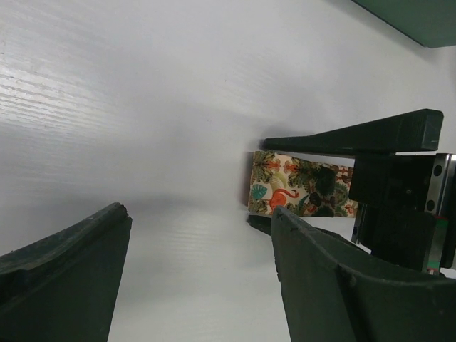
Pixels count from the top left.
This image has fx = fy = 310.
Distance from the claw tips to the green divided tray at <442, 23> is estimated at 35 cm.
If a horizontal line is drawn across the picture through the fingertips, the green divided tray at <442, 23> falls above it.
